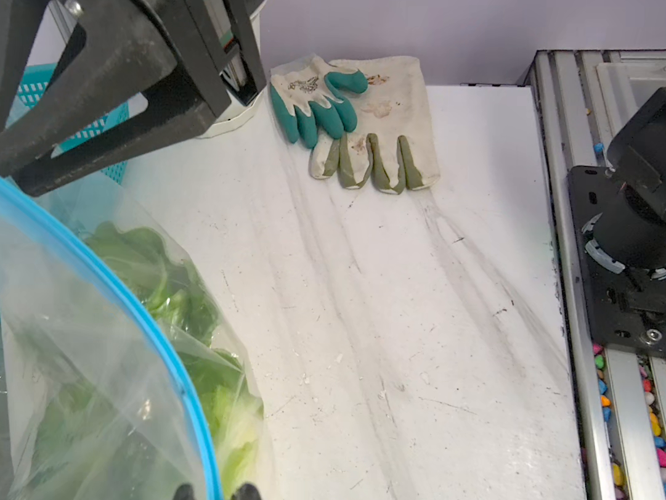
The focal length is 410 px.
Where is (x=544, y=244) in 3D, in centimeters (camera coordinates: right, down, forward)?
(20.1, -0.3, 48.8)

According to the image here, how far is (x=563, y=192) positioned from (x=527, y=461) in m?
0.280

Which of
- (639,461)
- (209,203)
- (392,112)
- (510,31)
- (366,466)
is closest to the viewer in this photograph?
(366,466)

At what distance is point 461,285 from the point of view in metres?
0.453

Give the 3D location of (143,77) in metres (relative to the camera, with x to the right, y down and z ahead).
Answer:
(-0.057, -0.049, 0.118)

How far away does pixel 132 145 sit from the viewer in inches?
5.61

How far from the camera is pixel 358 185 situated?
51.7 centimetres

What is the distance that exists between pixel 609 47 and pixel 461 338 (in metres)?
0.467

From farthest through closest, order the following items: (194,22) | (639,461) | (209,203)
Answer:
(209,203) → (639,461) → (194,22)

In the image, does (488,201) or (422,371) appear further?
(488,201)

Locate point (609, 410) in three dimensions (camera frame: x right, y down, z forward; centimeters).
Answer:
(21.4, 12.4, 40.0)

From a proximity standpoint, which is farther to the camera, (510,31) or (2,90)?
(510,31)

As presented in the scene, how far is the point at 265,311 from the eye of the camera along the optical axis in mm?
422

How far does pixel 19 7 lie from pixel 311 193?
40.8 centimetres

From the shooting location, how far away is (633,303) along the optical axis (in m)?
0.433

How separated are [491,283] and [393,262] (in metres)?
0.091

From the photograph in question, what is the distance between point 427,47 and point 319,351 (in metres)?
0.471

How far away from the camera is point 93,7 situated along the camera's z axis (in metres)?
0.108

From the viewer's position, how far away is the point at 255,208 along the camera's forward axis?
50.1 centimetres

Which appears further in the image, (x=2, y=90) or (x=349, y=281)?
(x=349, y=281)

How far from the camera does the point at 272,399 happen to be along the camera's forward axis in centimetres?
37.1

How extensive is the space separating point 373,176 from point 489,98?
0.671 feet

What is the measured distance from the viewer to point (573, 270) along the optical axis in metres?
0.468
